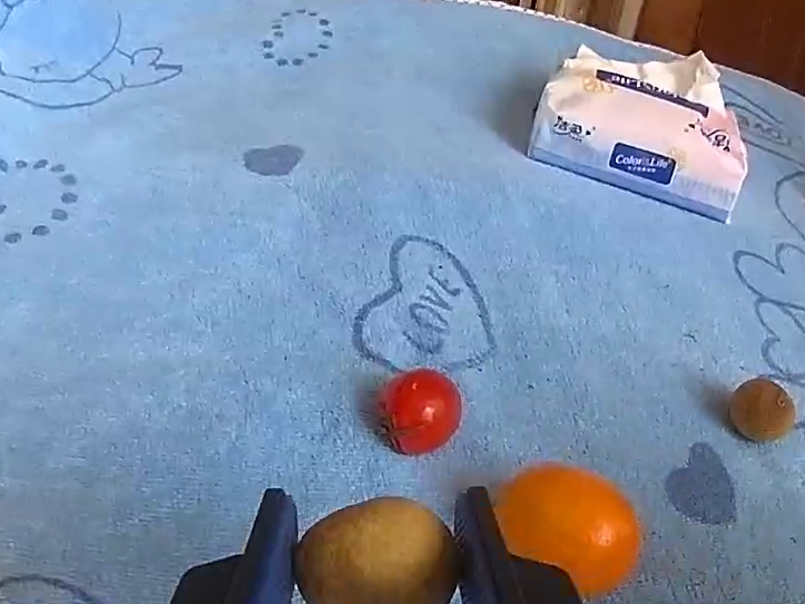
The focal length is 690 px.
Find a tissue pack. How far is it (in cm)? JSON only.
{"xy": [637, 133], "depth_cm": 35.2}
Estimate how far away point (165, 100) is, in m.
0.377
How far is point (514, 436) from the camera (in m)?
0.232
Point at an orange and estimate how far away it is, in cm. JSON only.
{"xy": [569, 527], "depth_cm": 17.5}
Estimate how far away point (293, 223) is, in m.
0.302
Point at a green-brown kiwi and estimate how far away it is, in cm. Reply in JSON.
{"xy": [379, 570], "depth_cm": 10.6}
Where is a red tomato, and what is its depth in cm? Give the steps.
Location: (419, 410)
Edges: (375, 411), (463, 411)
Apparent size = 463 − 375 = 88 px
Real size ≈ 2.8 cm
Distance from the camera = focal length × real size / apparent size = 690 × 2.8 / 88 = 22.0 cm
